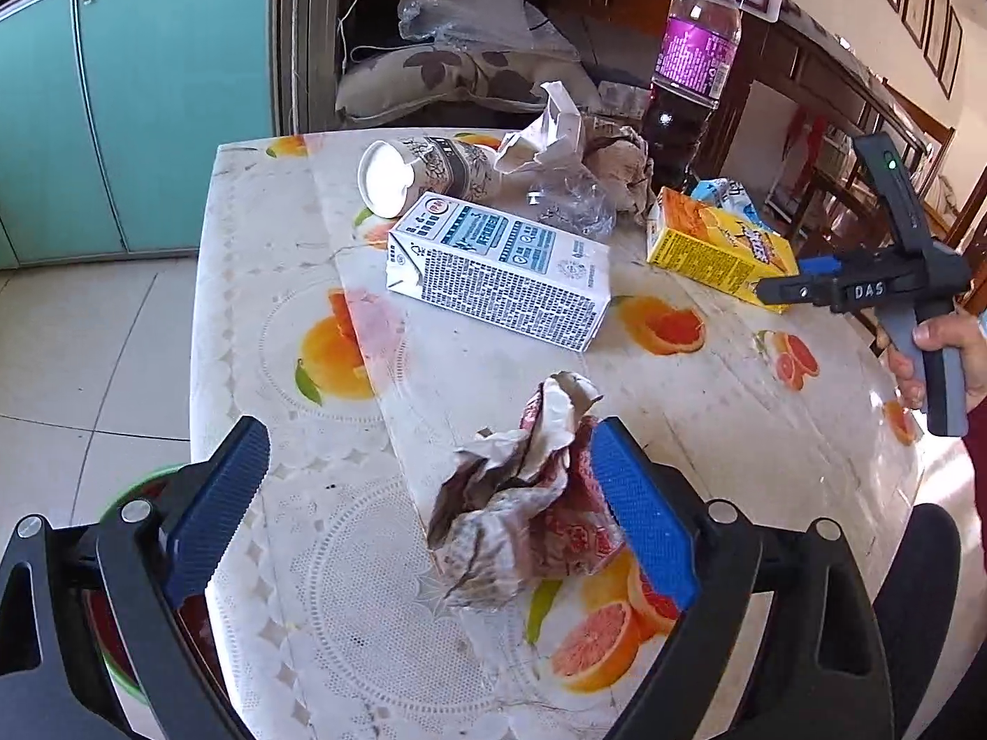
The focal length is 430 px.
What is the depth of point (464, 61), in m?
0.652
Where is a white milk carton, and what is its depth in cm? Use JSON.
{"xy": [532, 279], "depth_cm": 19.2}
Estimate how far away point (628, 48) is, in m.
1.121
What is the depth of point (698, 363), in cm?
21.6
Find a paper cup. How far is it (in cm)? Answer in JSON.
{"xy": [404, 169], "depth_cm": 26.0}
